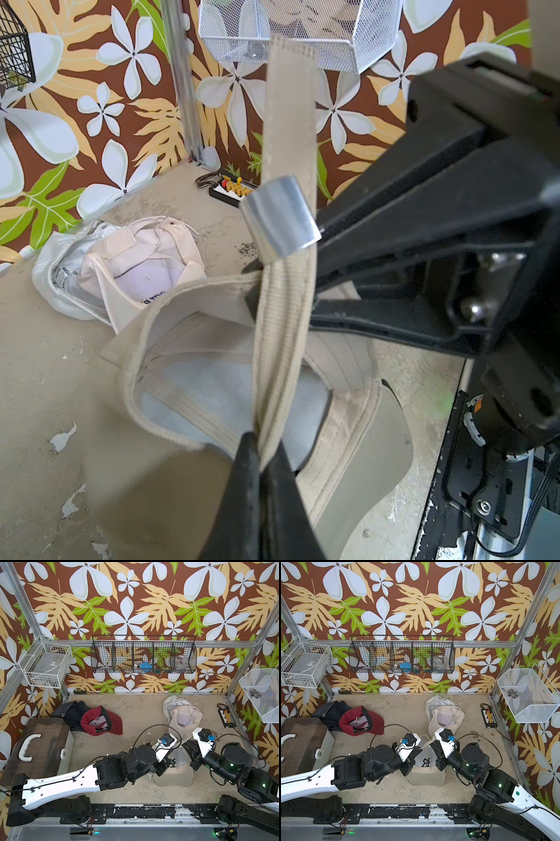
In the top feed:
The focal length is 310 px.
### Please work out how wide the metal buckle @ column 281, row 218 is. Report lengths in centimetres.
Roughly 1.8 cm.

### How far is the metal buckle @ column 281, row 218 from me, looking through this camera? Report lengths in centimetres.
About 8.8 cm.

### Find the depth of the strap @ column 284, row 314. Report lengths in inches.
The strap @ column 284, row 314 sits about 3.4 in away.

